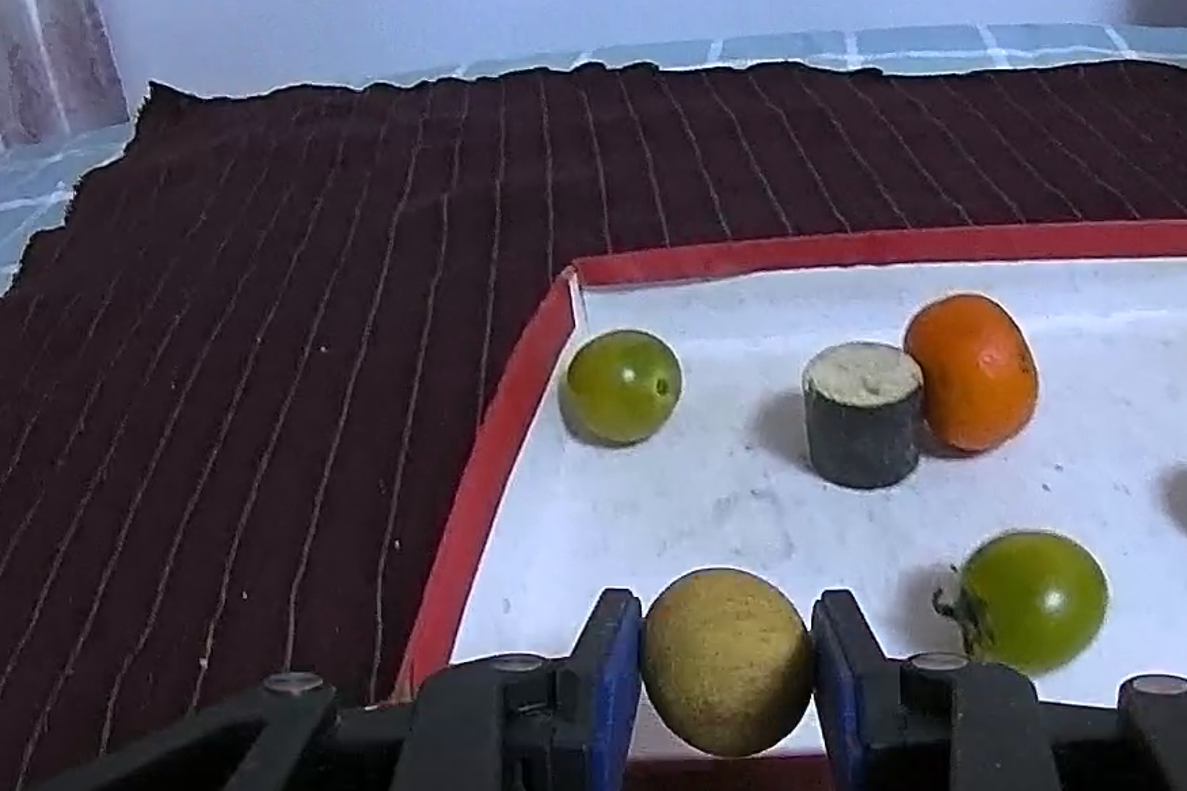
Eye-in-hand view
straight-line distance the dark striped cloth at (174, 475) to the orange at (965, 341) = 0.261 m.
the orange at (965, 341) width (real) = 0.031 m.
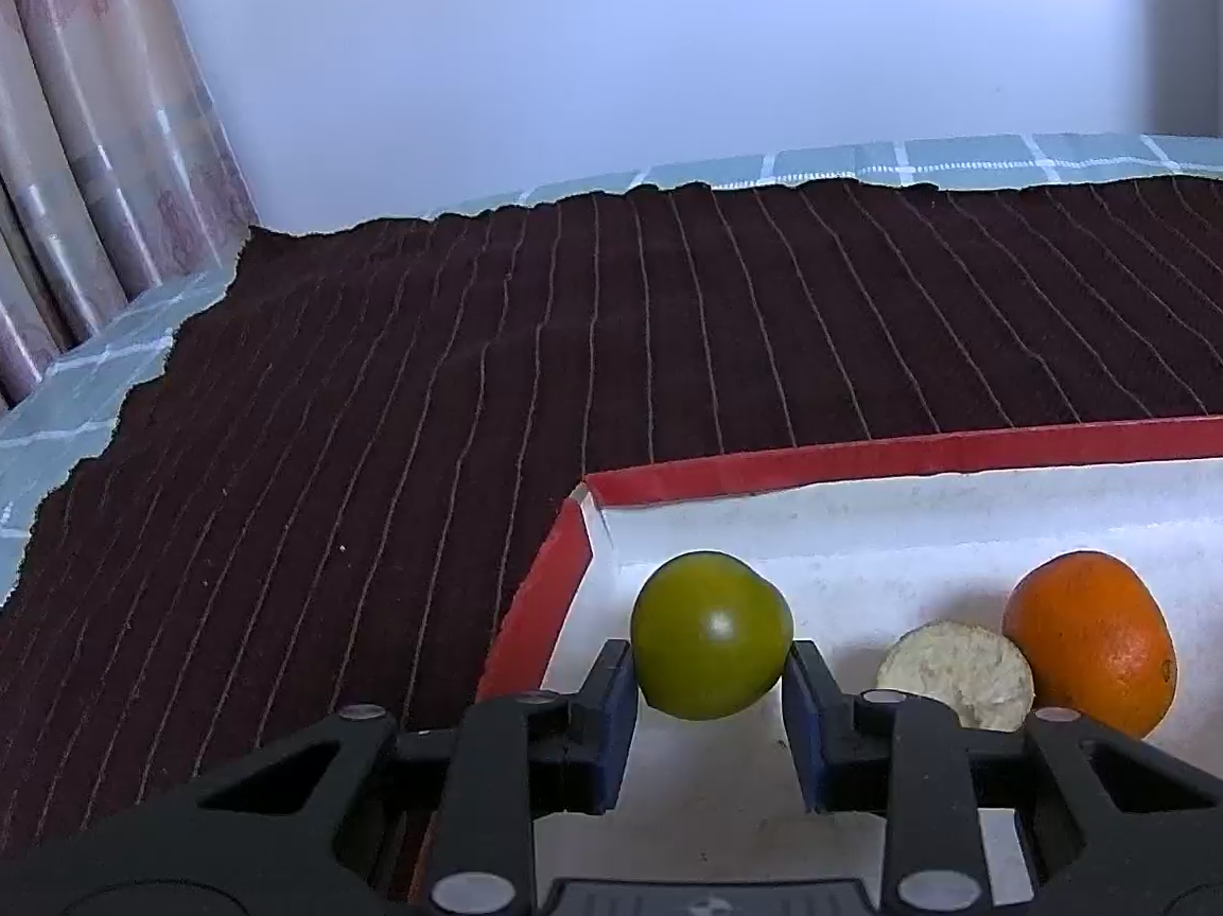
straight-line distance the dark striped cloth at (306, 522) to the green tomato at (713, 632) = 0.212 m.
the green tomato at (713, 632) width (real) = 0.029 m.
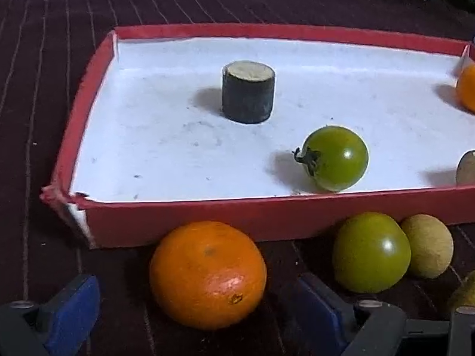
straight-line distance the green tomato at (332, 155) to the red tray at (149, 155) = 0.100 m.
